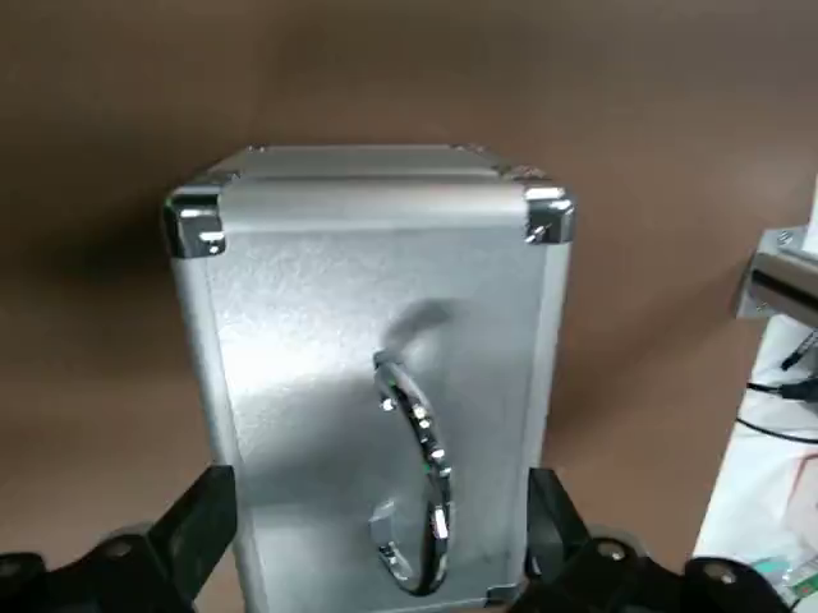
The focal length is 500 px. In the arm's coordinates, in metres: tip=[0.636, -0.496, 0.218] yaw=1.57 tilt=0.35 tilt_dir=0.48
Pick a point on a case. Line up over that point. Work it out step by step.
Case: pixel (334, 383)
Spot straight below the gripper: (369, 375)
Offset right in the picture ≈ -0.015 m
Offset up in the picture ≈ -0.003 m
Picture right, in the arm's axes = (cos(yaw), sin(yaw)) = (cos(1.57), sin(1.57)) = (0.001, 1.000)
Picture up, in the arm's axes = (-sin(yaw), cos(yaw)) = (-1.000, 0.001)
Move = offset right * picture right + offset up * picture up = -0.015 * (0.001, 1.000) + (-0.003) * (-1.000, 0.001) = (0.003, -0.015) m
Goal = tip + move = (0.636, -0.496) + (0.003, -0.015) = (0.639, -0.511) m
Distance to move = sqrt(0.003^2 + (-0.015)^2) = 0.015 m
Lined up already (within 0.02 m)? 0.015 < 0.02, so yes
